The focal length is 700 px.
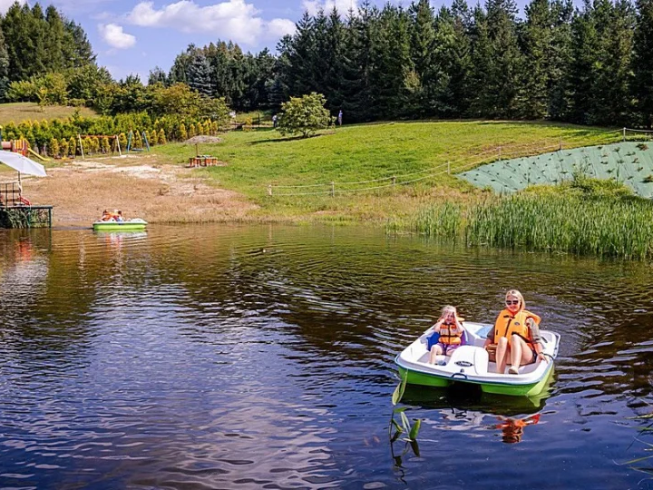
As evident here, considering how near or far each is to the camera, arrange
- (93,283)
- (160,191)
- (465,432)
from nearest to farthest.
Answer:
1. (465,432)
2. (93,283)
3. (160,191)

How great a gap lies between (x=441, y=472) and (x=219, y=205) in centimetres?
3091

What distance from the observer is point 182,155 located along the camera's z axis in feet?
165

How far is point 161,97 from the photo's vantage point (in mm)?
65752

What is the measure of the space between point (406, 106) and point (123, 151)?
28995 millimetres

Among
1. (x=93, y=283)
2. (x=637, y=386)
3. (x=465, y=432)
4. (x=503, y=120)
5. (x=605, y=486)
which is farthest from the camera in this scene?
(x=503, y=120)

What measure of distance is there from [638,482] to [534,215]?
17647mm

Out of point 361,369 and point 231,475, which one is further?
point 361,369

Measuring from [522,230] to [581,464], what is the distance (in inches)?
654

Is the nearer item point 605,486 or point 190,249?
point 605,486

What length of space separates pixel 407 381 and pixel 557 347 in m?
2.54

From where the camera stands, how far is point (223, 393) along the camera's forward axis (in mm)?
9674

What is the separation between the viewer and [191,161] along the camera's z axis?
153 ft

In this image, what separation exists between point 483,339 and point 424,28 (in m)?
66.6

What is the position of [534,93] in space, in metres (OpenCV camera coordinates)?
(18.13, -13.15, 60.82)

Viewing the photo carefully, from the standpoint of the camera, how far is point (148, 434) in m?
8.23

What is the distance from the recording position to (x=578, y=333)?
12643mm

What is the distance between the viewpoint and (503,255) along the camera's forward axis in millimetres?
22006

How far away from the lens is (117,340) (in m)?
12.3

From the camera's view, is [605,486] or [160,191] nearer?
[605,486]

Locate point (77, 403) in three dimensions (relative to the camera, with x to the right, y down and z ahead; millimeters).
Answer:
(-3287, 2090, 9198)

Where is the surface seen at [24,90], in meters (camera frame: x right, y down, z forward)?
(-34.20, -17.54, 78.99)

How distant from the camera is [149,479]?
280 inches
